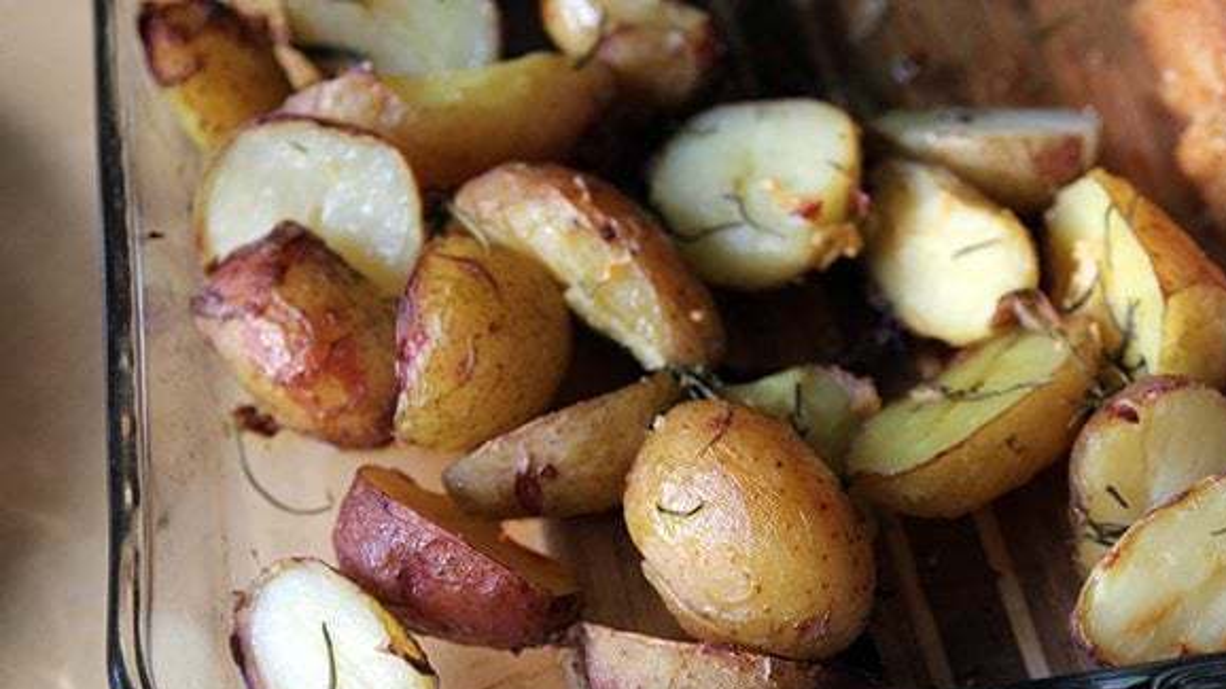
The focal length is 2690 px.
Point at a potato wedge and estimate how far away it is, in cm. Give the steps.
Location: (469, 111)
Endpoints: (287, 111), (605, 107)
Apparent size = sqrt((605 - 287)^2 + (111 - 107)^2) = 318 px
True size ≈ 6.3 cm
Depth = focal length * true size / apparent size = 2690 * 6.3 / 318 = 53.3 cm
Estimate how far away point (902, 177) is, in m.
0.54
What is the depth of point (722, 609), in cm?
46.9
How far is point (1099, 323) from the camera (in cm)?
52.3
